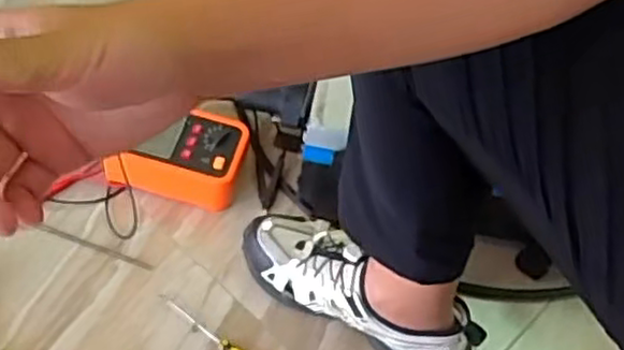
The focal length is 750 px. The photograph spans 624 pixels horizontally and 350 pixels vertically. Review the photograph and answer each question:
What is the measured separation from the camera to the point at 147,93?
330mm

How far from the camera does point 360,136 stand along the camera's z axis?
0.641 meters

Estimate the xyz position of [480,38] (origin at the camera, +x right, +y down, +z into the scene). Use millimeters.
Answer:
(85, -69, 390)

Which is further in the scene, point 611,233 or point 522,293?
point 522,293

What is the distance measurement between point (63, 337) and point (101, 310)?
0.051m

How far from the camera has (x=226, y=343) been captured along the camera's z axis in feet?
2.695

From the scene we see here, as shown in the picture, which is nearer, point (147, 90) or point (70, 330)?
point (147, 90)

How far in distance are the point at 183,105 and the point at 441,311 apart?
1.577 feet

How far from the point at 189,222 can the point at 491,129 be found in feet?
1.733

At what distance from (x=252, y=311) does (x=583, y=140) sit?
0.487 meters

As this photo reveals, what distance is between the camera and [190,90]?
0.348 meters

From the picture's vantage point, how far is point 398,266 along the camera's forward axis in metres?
0.679

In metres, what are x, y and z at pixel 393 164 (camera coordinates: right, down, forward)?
(0.069, -0.008, 0.649)

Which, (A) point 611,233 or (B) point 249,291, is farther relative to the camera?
(B) point 249,291

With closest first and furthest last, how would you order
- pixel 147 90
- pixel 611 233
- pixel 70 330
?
pixel 147 90, pixel 611 233, pixel 70 330

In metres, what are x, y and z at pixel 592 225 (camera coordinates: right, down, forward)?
(0.175, 0.032, 0.479)

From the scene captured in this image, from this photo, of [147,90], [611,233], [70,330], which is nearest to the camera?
[147,90]

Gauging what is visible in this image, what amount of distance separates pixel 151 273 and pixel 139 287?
0.024 metres

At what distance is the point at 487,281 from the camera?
0.909 m

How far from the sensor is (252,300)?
0.866m

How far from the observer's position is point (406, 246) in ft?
2.160

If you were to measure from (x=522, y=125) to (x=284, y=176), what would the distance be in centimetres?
52.6

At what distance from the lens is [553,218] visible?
489mm
